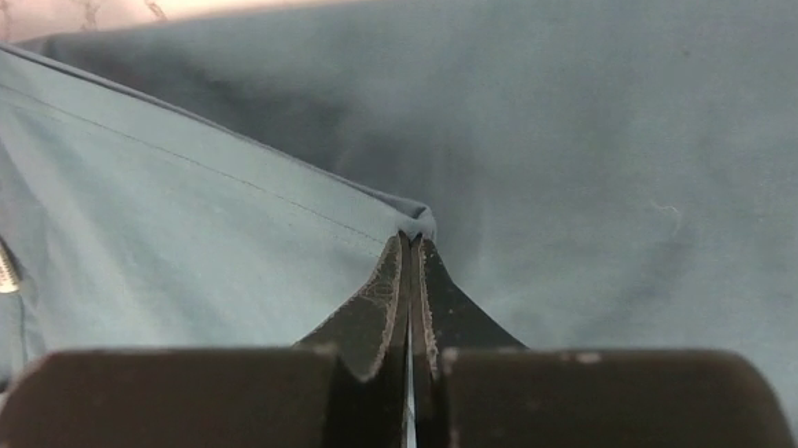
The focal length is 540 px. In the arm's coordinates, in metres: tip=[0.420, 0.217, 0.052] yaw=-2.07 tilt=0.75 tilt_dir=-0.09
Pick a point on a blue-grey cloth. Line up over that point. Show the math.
Blue-grey cloth: at (630, 150)
Where the gripper would land: (443, 223)
Gap right in the picture: about 0.055 m
Gap up in the picture: about 0.026 m
Picture right, in the arm's axes = (cos(yaw), sin(yaw)) = (cos(-2.07), sin(-2.07)) = (-0.479, -0.878)
Picture up, in the arm's axes = (-sin(yaw), cos(yaw)) = (0.878, -0.479)
Move = gap right * picture right + gap up * picture up = 0.055 * (-0.479, -0.878) + 0.026 * (0.878, -0.479) = (-0.004, -0.061) m
New position = tip + move = (0.420, 0.217) + (-0.004, -0.061) = (0.416, 0.156) m
Distance to move = sqrt((-0.004)^2 + (-0.061)^2) = 0.061 m
Already lined up (within 0.02 m)? 0.061 >= 0.02, so no
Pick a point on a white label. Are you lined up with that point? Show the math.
White label: at (3, 276)
Where the gripper would land: (443, 223)
Gap right in the picture: about -0.222 m
Gap up in the picture: about -0.046 m
Picture right, in the arm's axes = (cos(yaw), sin(yaw)) = (cos(-2.07), sin(-2.07)) = (-0.479, -0.878)
Picture up, in the arm's axes = (-sin(yaw), cos(yaw)) = (0.878, -0.479)
Move = gap right * picture right + gap up * picture up = -0.222 * (-0.479, -0.878) + (-0.046) * (0.878, -0.479) = (0.066, 0.217) m
New position = tip + move = (0.420, 0.217) + (0.066, 0.217) = (0.486, 0.434) m
Distance to move = sqrt(0.066^2 + 0.217^2) = 0.227 m
Lined up (within 0.02 m)? 0.227 >= 0.02, so no
